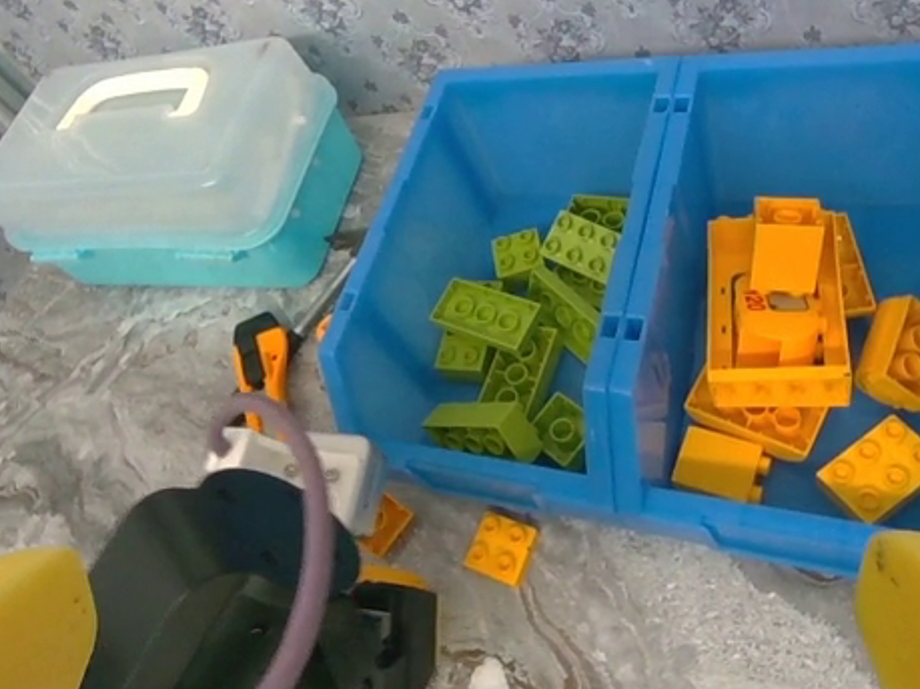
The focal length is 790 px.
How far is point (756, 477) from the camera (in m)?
0.40
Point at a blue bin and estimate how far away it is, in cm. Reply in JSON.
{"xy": [510, 141], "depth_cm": 51.0}
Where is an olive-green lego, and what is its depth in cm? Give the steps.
Location: (580, 245)
Opposite edges: (571, 270), (592, 222)
Size in pixels = sqrt((592 - 571)**2 + (270 - 222)**2) = 52 px
Physical size ~ 3.2 cm
Depth = focal length * physical size / size in pixels = 790 * 3.2 / 52 = 48.6 cm
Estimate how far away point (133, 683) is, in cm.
20.3
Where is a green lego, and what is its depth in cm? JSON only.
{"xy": [496, 429], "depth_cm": 40.3}
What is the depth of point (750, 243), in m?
0.41
